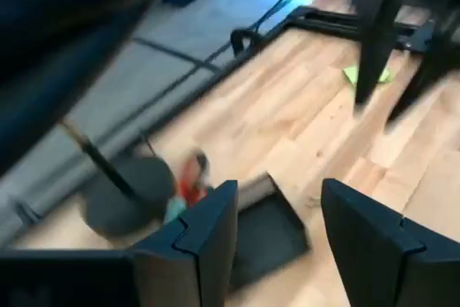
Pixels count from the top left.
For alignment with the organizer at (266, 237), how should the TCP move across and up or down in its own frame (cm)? 0.6 centimetres to the right, 20.6 centimetres down
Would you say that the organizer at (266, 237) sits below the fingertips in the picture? yes
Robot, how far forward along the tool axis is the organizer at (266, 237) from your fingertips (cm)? about 24.5 centimetres
